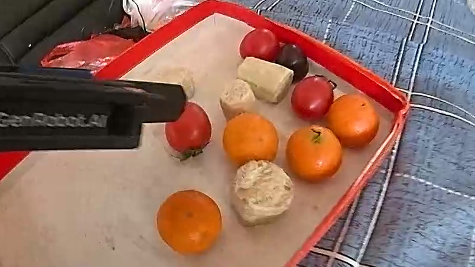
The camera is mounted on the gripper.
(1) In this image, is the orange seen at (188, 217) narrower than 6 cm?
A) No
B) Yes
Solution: B)
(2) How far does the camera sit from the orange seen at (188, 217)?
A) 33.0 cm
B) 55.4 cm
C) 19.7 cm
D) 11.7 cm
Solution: C)
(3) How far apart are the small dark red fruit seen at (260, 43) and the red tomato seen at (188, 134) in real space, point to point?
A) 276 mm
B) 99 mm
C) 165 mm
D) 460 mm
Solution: B)
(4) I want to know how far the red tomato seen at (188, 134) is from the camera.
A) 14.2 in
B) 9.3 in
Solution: B)
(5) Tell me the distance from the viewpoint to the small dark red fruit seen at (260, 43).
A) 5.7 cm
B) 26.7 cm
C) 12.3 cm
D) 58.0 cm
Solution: B)
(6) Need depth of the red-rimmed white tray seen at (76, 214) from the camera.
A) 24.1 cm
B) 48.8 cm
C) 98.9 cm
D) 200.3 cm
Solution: A)
